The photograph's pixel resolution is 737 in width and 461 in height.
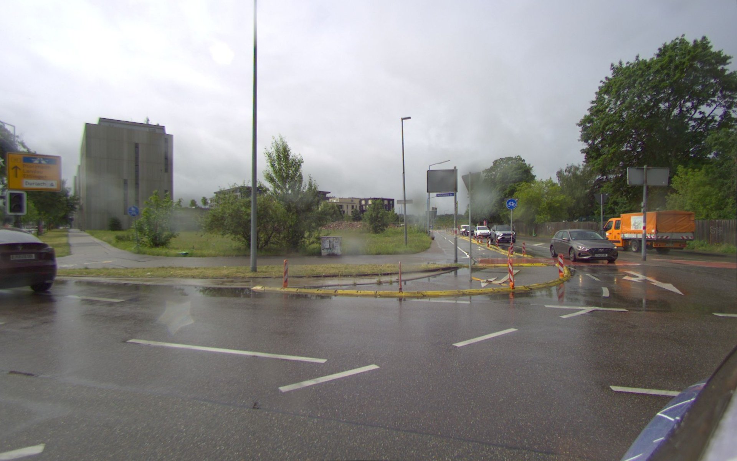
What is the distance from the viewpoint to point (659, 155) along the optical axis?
1659 inches

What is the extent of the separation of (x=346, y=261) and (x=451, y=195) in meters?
6.03

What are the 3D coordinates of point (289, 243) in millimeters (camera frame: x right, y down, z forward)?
(-4198, 928, 21550)

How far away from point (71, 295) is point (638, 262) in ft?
65.7

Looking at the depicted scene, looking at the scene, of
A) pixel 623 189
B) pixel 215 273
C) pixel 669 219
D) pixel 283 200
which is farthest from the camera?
pixel 623 189

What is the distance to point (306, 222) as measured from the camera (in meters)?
21.4

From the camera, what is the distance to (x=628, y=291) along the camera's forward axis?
940 centimetres

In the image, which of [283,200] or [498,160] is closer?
[283,200]

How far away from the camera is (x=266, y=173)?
2023 centimetres

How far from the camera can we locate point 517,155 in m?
78.2

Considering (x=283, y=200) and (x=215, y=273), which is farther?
(x=283, y=200)

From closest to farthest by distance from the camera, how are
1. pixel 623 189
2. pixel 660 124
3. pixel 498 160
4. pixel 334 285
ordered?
pixel 334 285, pixel 660 124, pixel 623 189, pixel 498 160

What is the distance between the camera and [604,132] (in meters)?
43.3

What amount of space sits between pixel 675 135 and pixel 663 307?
139ft

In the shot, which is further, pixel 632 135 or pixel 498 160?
pixel 498 160

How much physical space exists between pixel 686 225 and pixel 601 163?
21.1 metres

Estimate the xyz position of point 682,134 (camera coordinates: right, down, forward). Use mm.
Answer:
(32326, -8908, 38612)

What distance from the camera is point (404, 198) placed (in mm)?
24022

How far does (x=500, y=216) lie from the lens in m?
74.8

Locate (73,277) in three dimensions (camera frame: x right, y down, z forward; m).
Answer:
(-9.40, 1.61, 12.35)

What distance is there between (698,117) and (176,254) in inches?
1967

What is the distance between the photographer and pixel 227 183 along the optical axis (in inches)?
839

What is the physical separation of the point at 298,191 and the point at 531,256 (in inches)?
510
